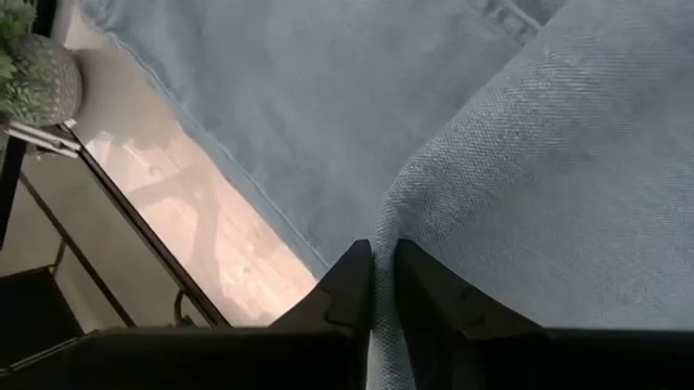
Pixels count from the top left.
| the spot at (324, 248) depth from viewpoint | 10.0 inches |
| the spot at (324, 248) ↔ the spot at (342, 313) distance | 7.6 inches |
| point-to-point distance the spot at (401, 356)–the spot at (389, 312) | 0.5 inches |
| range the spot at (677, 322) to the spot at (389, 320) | 5.8 inches |
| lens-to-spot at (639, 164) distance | 5.9 inches |
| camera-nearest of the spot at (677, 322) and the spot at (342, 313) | the spot at (342, 313) |
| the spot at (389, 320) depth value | 3.9 inches |
